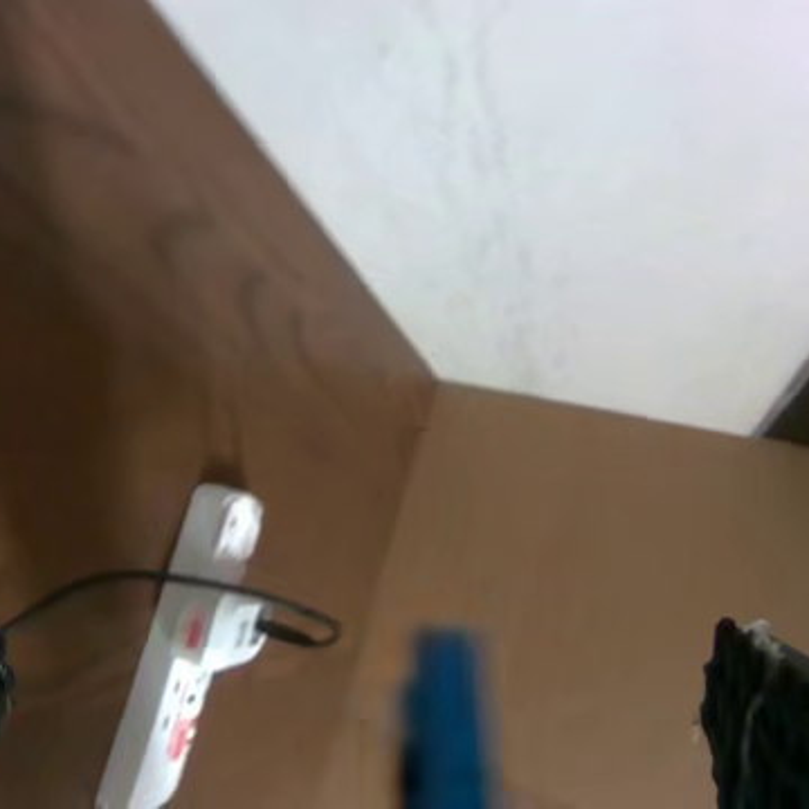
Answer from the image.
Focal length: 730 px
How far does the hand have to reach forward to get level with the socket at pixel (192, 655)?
Around 24.8 cm
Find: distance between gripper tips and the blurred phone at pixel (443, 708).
Around 2.1 cm
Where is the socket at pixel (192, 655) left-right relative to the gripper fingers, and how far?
10.1 cm left
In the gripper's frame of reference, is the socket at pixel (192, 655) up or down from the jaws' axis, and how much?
24.7 cm down
